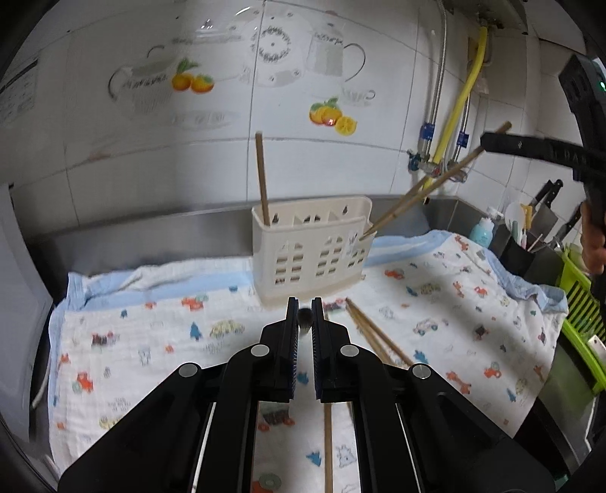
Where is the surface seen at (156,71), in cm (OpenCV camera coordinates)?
(-21.4, -24.9, 21.2)

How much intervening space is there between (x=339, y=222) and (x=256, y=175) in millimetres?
172

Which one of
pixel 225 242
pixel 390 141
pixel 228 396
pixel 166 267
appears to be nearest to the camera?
pixel 228 396

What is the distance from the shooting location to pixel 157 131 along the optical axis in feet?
0.872

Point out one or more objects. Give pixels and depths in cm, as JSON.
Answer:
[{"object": "slim brown wooden chopstick", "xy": [304, 316], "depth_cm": 12.3}, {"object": "white cartoon-printed cloth", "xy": [151, 341], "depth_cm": 25.2}]

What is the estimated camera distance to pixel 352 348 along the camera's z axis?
8.0 cm

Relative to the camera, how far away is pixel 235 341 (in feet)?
0.936

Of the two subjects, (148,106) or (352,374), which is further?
(148,106)

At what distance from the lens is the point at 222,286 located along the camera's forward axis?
367mm

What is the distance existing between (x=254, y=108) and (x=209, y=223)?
0.198 m

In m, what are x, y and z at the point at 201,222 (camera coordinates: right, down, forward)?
(-0.168, -0.037, 0.350)

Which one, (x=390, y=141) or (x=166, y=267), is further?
(x=390, y=141)

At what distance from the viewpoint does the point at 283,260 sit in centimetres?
30.2

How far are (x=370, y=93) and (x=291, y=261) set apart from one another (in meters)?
0.346

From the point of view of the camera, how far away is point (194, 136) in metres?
0.298

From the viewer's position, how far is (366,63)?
0.325m

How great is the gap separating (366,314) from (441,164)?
1.494ft

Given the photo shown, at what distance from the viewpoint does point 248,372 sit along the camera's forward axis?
68mm
